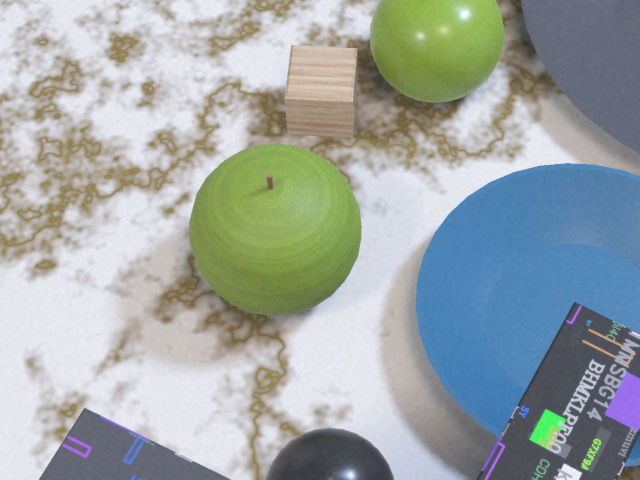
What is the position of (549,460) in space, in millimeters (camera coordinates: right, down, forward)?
(69, 66, 352)

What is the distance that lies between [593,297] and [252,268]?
0.563 feet

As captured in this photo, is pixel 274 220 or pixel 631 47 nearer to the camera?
pixel 274 220

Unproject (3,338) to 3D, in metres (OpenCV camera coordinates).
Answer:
(-0.155, 0.048, 0.576)

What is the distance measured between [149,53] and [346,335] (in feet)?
0.676

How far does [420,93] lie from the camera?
1.998 ft

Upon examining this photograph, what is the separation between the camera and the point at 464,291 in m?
0.571

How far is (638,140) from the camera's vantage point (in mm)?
602

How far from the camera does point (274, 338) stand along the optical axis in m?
0.572

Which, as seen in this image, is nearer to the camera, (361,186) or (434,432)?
(434,432)

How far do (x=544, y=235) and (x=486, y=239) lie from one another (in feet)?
0.101

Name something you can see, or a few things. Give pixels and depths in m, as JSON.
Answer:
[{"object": "cube", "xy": [321, 91], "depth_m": 0.601}]

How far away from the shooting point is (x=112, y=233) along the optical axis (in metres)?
0.604

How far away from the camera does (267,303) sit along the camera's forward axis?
536 mm

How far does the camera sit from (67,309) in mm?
583

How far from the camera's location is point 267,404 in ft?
1.822

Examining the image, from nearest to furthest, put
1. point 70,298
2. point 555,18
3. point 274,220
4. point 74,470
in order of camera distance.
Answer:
point 74,470
point 274,220
point 70,298
point 555,18
